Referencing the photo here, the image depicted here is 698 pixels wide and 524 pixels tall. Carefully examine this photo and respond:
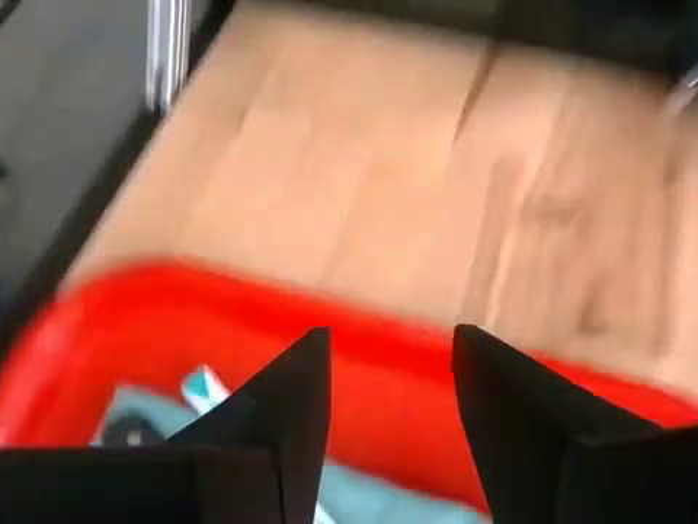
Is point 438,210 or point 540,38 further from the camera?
point 540,38

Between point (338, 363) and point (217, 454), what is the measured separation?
19.8 cm

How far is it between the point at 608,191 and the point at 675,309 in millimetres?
74

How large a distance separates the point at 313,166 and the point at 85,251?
0.474 feet

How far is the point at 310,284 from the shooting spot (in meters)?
0.257

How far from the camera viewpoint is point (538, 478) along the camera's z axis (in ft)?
0.220

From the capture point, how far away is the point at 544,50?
318mm

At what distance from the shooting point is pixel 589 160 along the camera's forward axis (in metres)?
0.279

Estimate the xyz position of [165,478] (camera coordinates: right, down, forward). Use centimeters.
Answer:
(-1.4, 1.6, 3.4)

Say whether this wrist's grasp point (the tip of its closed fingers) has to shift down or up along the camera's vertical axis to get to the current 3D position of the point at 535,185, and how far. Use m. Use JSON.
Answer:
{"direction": "up", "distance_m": 0.063}

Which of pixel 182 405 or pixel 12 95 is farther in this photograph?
pixel 12 95

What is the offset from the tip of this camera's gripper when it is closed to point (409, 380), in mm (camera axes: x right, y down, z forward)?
(19, 39, 120)

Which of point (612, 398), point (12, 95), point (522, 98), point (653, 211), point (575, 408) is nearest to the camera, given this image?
point (575, 408)

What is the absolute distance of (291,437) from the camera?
0.065 metres

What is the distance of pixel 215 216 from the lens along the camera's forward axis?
280 millimetres

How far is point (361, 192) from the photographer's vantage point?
11.05 inches

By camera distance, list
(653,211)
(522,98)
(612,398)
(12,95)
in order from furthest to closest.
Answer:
(12,95) > (522,98) > (653,211) > (612,398)

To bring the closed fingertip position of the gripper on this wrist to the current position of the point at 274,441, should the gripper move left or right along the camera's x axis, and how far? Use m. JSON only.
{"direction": "left", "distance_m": 0.019}

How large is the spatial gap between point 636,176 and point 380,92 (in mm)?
164

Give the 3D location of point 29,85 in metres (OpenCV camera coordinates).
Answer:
(-0.917, -0.508, 1.335)

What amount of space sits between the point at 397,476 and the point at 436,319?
0.257 feet

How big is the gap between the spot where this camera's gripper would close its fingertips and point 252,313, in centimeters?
14.6

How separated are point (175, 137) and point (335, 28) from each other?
14.0 centimetres

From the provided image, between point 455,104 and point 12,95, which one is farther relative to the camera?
point 12,95

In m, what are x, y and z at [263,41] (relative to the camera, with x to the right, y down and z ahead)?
(-0.062, -0.160, 0.342)

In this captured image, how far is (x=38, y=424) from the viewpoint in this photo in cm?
23.1

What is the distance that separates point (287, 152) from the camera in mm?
297
